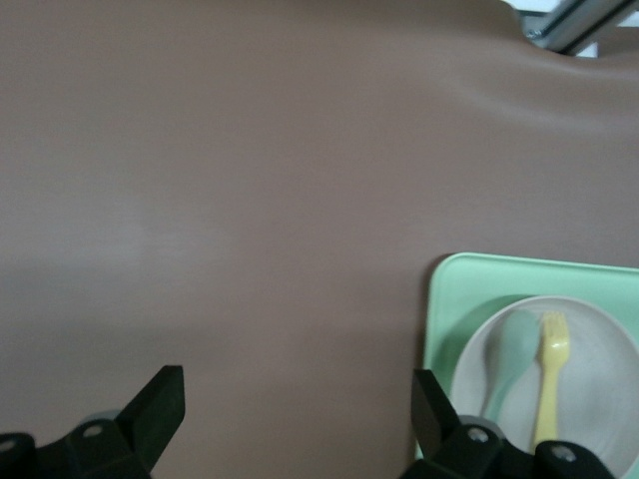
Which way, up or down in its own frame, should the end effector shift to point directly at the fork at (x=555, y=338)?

down

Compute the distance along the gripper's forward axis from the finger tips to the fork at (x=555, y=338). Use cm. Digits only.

20.5

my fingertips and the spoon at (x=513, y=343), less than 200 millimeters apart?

Nope

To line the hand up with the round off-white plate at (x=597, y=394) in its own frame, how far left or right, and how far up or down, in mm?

right 282; down 106

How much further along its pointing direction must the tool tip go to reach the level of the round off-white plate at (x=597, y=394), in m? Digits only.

0.208

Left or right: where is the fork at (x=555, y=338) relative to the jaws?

right

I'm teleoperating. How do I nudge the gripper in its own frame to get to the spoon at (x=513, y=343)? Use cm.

right 19.5; down 5.3; forward 20.4

